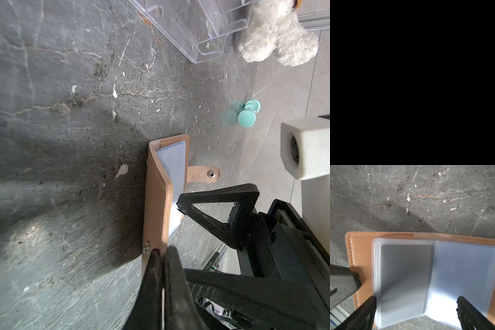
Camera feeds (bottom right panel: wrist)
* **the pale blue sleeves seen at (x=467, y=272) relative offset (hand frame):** right 0.052 m, then up 0.023 m, then forward 0.012 m
